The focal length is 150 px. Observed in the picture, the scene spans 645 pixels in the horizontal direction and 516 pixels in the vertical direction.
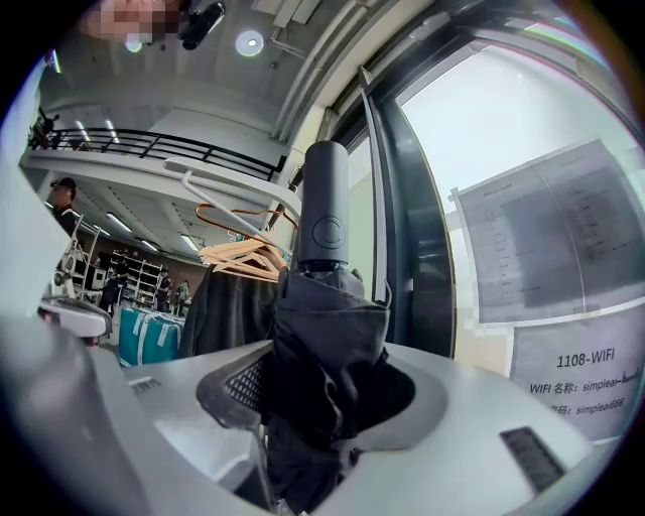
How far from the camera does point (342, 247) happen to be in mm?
96

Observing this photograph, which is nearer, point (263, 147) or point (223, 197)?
point (223, 197)

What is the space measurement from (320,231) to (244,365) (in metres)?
0.088

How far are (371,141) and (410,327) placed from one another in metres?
0.696

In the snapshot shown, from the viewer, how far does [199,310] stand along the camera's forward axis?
51.6 cm

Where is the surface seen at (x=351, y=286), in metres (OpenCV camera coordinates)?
(0.015, 0.014, 0.082)

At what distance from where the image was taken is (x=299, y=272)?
9.1cm

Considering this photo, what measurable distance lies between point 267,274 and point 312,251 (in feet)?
1.961

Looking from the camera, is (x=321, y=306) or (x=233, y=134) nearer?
(x=321, y=306)

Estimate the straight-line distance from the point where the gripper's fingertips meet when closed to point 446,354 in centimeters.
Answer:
31.2

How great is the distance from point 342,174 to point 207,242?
455.6 centimetres

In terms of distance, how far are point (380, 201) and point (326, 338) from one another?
439 millimetres

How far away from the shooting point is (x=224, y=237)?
3276mm

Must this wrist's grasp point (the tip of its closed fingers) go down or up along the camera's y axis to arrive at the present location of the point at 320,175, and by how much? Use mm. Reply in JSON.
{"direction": "up", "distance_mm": 114}

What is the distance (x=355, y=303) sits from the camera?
0.239 feet

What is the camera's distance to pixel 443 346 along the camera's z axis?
238 mm

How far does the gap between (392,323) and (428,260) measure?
0.561 ft

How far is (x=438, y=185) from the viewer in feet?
1.110

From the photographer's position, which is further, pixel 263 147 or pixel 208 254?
pixel 263 147

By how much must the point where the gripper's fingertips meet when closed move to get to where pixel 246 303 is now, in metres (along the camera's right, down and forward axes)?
(-0.389, 0.163, 0.615)

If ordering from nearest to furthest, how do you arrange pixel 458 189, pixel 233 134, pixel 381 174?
1. pixel 458 189
2. pixel 381 174
3. pixel 233 134

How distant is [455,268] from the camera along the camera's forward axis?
272 mm

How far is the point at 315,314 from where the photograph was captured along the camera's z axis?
76mm

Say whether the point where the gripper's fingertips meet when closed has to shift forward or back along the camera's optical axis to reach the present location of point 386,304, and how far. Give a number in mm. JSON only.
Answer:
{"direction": "forward", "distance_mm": 211}

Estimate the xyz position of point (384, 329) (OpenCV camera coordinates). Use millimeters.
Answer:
(32, 35, 72)

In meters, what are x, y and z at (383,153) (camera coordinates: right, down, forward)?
(0.220, -0.396, 0.467)

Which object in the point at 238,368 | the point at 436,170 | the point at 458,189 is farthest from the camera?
the point at 436,170
